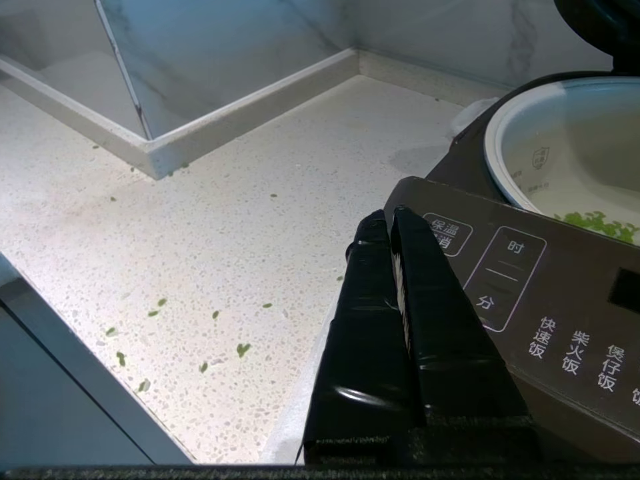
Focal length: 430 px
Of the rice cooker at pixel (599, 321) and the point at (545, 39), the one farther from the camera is the point at (545, 39).
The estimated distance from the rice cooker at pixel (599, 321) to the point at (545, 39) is 54.6cm.
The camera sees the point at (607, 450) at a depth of 11.0cm.
